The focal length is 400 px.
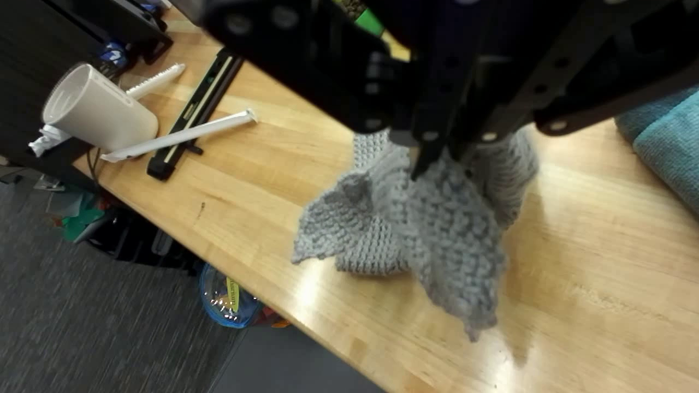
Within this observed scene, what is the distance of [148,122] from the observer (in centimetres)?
50.5

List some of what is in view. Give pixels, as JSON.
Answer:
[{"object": "cloth", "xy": [453, 235]}]

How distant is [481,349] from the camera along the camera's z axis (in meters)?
0.234

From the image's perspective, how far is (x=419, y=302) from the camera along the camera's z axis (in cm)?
26.1
